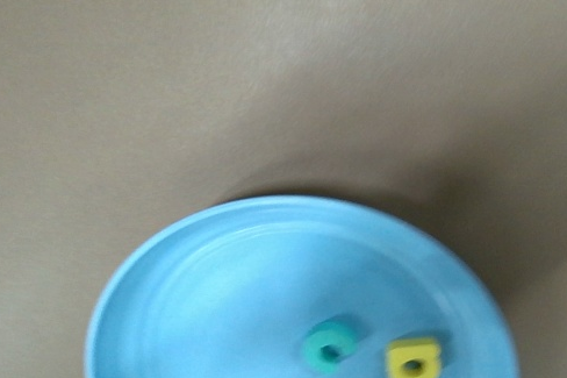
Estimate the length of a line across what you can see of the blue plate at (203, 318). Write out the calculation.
Actual size ≈ 18.1 cm
Edge pixels: (87, 337), (509, 336)
Apparent size = √((509 − 87)² + (337 − 336)²) = 422 px
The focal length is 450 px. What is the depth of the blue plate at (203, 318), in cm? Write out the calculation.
Depth = focal length × actual size ÷ apparent size = 450 × 18.1 ÷ 422 = 19.3 cm
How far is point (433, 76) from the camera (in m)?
0.178
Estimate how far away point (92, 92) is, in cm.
18.4
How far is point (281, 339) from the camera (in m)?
0.218
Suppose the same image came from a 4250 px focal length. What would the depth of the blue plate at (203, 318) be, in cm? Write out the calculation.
Depth = focal length × actual size ÷ apparent size = 4250 × 18.1 ÷ 422 = 182.3 cm
